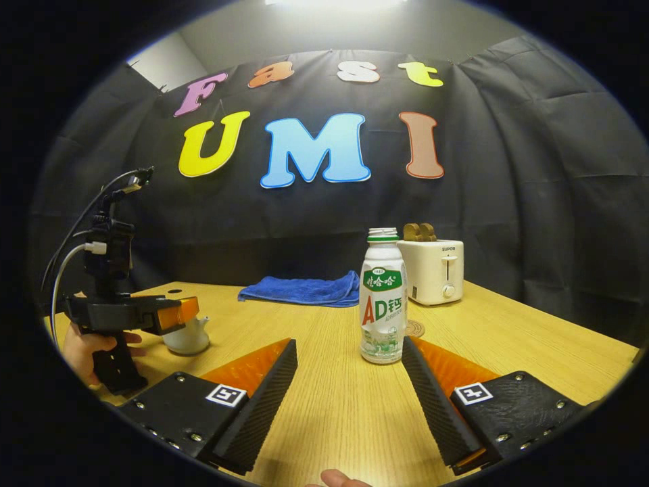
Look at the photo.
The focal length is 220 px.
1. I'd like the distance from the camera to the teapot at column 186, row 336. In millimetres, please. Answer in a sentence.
The camera sees the teapot at column 186, row 336 at a depth of 243 millimetres.
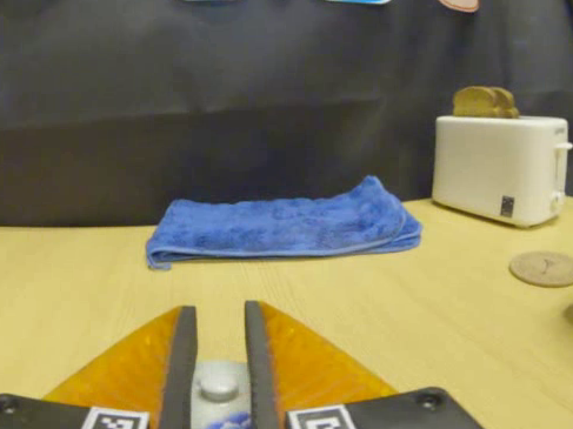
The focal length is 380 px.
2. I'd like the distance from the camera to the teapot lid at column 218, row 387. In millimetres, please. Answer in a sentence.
The camera sees the teapot lid at column 218, row 387 at a depth of 80 millimetres.
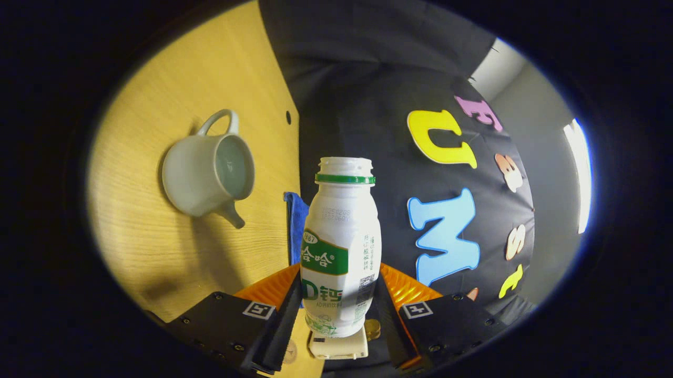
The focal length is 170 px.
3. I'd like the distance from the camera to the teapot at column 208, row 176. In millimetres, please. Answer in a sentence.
The camera sees the teapot at column 208, row 176 at a depth of 77 millimetres.
